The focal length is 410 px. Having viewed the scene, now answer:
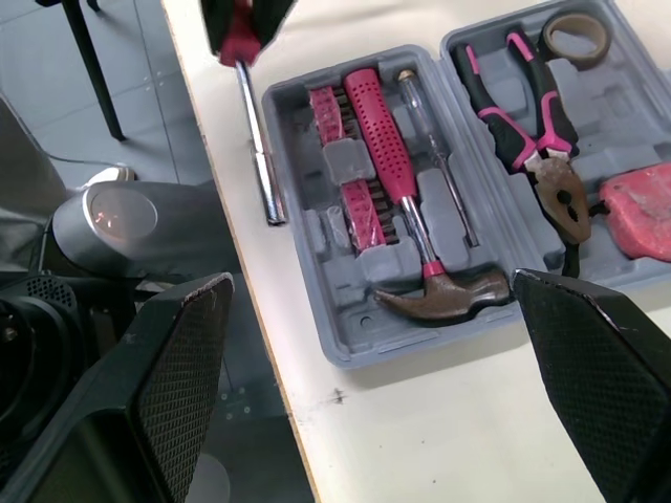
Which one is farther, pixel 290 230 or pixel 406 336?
pixel 290 230

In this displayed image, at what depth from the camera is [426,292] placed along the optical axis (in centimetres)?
23.4

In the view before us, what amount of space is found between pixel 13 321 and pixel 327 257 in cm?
17.8

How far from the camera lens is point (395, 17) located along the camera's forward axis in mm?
317

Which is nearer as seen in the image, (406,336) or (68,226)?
(406,336)

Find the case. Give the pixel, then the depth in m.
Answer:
(346, 351), 0.232 m

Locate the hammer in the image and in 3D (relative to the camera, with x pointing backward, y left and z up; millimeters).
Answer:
(390, 152), at (-263, -34, 65)

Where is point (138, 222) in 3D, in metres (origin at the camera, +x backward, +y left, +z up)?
(-0.363, 0.177, 0.027)

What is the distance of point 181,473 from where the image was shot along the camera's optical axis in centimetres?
6.8

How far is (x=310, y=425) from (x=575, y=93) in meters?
0.266

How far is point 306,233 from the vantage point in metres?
0.256

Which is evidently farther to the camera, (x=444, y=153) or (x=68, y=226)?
(x=68, y=226)

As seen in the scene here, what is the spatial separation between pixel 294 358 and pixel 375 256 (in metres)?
0.078

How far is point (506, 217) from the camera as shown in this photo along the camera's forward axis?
0.795ft

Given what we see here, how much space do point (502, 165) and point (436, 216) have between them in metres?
0.054

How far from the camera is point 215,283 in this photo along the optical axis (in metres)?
0.091

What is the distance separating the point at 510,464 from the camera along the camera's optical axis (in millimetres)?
213

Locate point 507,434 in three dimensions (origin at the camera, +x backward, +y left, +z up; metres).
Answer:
(-0.217, -0.091, -0.097)

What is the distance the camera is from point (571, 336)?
78mm
